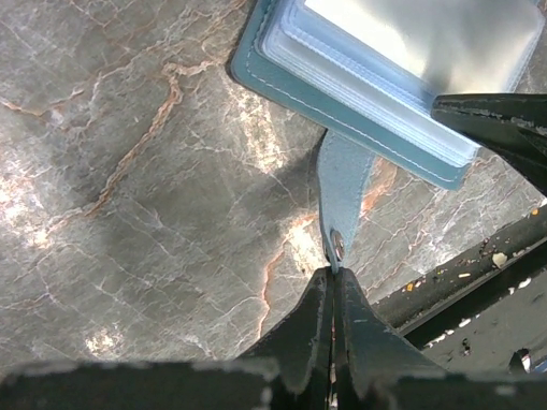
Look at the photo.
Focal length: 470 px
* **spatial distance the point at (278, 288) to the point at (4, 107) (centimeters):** 10
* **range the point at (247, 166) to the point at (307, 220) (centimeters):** 3
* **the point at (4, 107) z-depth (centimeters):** 14
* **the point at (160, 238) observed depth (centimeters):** 16
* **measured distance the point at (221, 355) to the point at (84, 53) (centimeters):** 11
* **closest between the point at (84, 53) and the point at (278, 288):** point at (84, 53)
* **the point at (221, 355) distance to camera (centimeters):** 17
